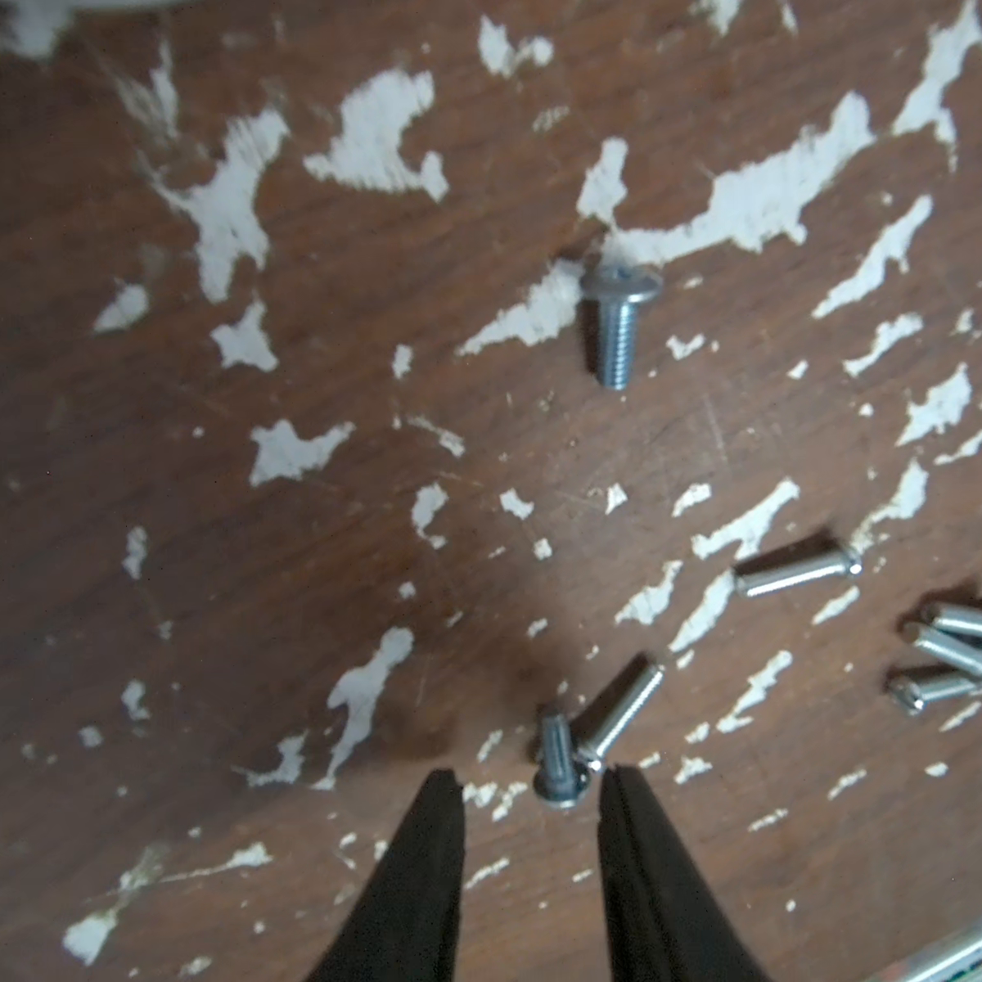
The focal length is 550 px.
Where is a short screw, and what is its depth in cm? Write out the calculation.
Pixel: (842, 560)
Edge pixels: (735, 583), (860, 557)
Span in the image = √((860 - 735)² + (583 - 557)²) = 128 px
Real span ≈ 2.4 cm
Distance = focal length · real span / span in the image = 550 · 2.4 / 128 = 10.3 cm
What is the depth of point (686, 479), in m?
0.096
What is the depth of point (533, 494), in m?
0.090
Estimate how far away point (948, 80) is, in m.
0.083
